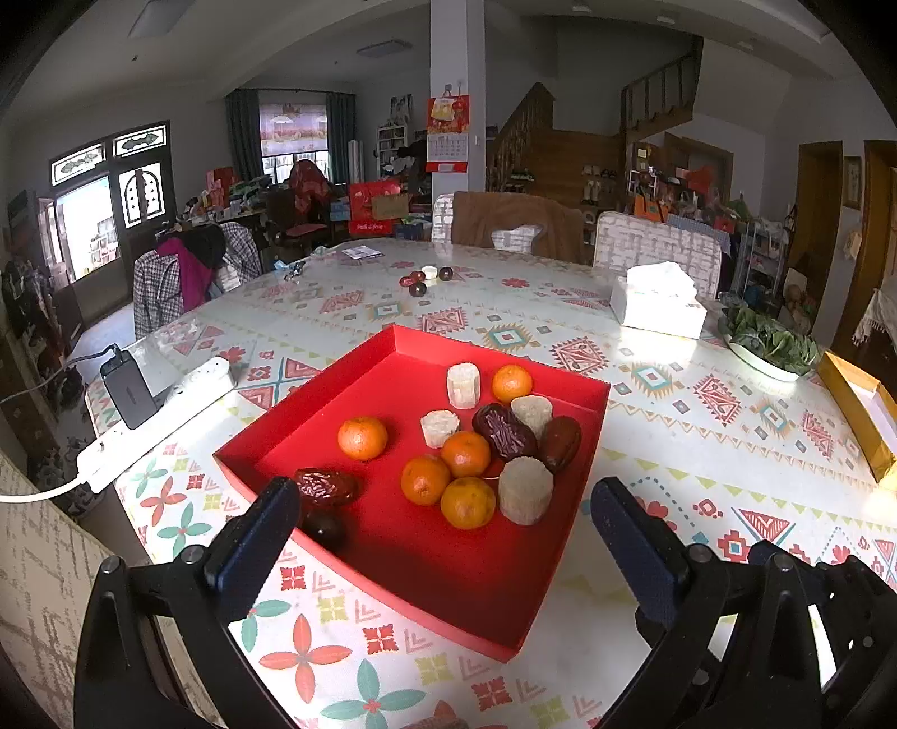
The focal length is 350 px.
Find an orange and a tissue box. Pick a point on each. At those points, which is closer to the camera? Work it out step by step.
Orange: at (468, 499), depth ≈ 18.7 cm
Tissue box: at (667, 314), depth ≈ 40.8 cm
Compare the depths: 18.7 < 40.8
Closer: orange
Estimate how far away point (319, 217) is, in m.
3.14
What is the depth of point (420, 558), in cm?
18.3
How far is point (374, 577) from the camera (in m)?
0.17
